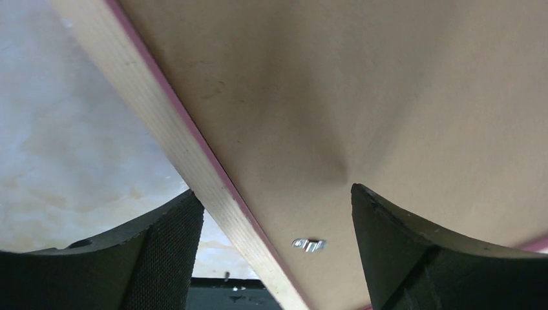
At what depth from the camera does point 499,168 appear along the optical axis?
0.592ft

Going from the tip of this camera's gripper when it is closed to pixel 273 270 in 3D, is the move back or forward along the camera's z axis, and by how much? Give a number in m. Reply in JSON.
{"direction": "forward", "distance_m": 0.028}

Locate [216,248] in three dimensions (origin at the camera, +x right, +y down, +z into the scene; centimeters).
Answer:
(-4.1, 6.1, 18.3)

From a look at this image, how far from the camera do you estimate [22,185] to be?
13.4 cm

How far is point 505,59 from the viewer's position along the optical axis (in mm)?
139

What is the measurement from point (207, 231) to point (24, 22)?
13.0cm

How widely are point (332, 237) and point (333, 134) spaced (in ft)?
0.25

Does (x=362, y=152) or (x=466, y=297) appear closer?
(x=466, y=297)

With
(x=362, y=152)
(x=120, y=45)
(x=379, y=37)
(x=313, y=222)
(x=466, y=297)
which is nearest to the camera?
(x=466, y=297)

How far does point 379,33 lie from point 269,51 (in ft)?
0.16

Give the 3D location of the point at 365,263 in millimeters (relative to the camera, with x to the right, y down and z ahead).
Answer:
(39, 48, 124)

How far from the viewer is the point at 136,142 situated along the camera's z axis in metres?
0.13

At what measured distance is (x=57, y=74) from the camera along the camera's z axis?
4.42 inches

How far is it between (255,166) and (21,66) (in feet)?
0.34

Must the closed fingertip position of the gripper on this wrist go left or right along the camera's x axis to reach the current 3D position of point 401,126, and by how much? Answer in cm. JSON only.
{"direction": "right", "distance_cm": 6.6}

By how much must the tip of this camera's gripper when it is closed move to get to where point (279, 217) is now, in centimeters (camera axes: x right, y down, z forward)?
(0.0, 1.7, 1.5)

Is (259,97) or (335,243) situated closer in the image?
(259,97)

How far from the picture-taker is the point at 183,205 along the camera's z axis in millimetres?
114

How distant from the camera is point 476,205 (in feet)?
0.64

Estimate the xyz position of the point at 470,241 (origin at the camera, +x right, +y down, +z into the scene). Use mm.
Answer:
(52, 24, 76)

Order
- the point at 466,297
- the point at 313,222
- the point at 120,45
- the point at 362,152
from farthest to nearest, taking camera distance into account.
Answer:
the point at 313,222 > the point at 362,152 > the point at 120,45 > the point at 466,297

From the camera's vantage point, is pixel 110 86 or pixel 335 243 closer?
pixel 110 86

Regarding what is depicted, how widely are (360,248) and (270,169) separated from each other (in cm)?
5.8

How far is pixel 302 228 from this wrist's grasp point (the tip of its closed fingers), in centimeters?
3.9

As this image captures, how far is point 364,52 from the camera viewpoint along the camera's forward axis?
0.12 m

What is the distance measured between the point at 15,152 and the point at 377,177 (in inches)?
7.19

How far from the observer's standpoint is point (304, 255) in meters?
0.19
